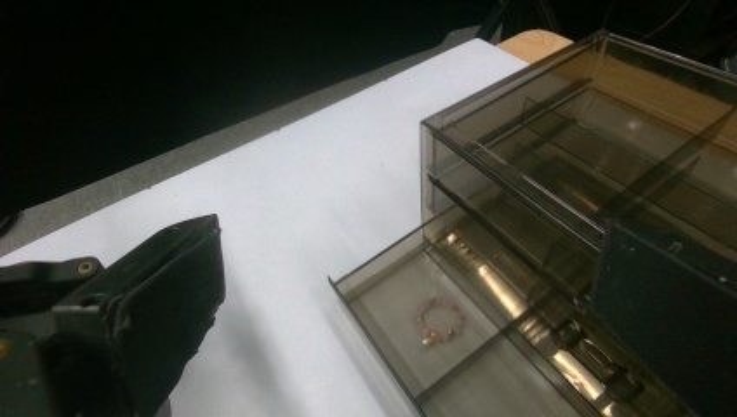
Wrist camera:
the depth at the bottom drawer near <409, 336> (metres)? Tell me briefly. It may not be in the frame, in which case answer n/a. Roughly 0.219 meters.
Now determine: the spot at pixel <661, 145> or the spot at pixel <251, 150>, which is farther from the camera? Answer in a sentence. My answer is the spot at pixel <251, 150>.
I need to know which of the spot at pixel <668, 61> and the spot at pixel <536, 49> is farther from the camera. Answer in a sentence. The spot at pixel <536, 49> is deeper.
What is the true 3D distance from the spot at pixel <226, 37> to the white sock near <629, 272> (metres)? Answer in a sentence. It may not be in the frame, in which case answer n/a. n/a
